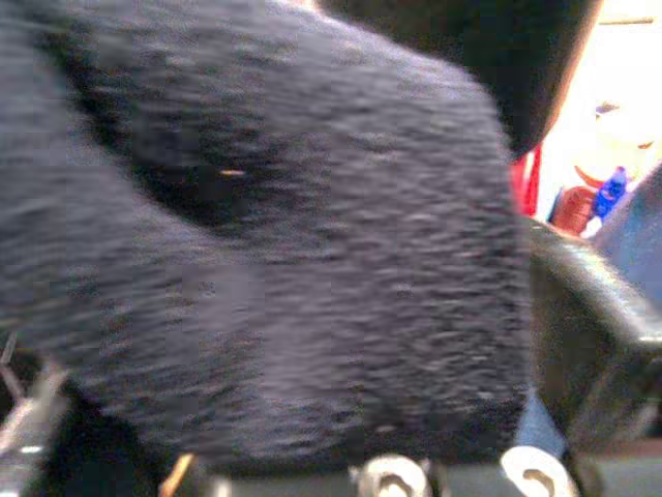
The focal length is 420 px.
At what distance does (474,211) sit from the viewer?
0.06 meters

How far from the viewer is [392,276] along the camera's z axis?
5.5cm

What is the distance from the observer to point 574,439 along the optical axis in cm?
6.4

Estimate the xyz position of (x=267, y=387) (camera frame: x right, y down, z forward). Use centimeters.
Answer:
(-0.8, 1.9, 5.5)

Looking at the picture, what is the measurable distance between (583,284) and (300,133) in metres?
0.05

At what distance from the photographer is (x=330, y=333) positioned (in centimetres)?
5.6

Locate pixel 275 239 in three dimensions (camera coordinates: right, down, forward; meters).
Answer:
(-0.008, -0.001, 0.057)

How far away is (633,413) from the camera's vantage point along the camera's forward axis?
0.06 meters

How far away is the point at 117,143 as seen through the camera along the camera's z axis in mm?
53

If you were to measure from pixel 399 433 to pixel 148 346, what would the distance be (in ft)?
0.12

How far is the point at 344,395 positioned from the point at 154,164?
3.9cm

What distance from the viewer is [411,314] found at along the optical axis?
0.06 metres

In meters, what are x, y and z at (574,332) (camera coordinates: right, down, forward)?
(0.037, 0.014, 0.063)

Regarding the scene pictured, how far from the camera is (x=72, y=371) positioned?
0.05 metres

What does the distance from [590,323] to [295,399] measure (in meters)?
0.04

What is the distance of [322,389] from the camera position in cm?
5.6

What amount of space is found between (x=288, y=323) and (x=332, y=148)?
0.078 ft

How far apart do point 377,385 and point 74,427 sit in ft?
0.14
